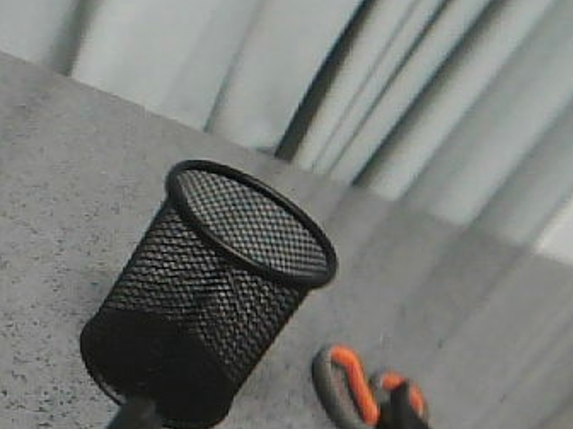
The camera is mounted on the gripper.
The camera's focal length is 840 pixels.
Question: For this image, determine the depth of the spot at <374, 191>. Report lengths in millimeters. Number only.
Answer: 854

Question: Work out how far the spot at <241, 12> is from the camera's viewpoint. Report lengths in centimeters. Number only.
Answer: 67

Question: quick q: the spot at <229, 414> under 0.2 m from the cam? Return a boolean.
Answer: false

